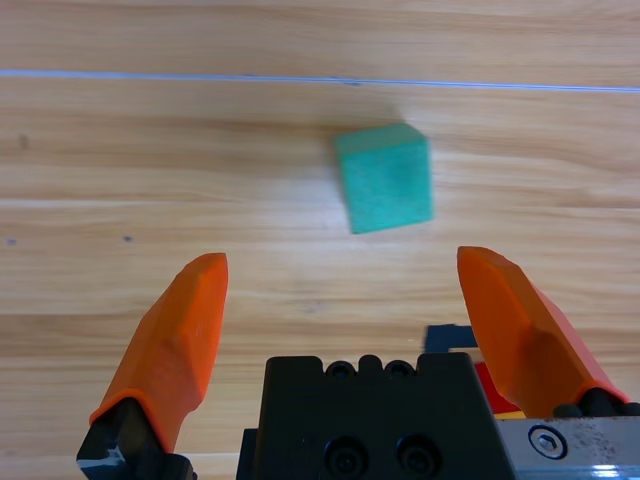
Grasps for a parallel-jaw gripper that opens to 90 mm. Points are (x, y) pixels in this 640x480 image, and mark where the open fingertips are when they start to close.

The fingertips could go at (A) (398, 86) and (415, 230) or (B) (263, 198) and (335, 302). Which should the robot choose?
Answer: A

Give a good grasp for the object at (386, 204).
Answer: [[318, 182], [436, 158]]

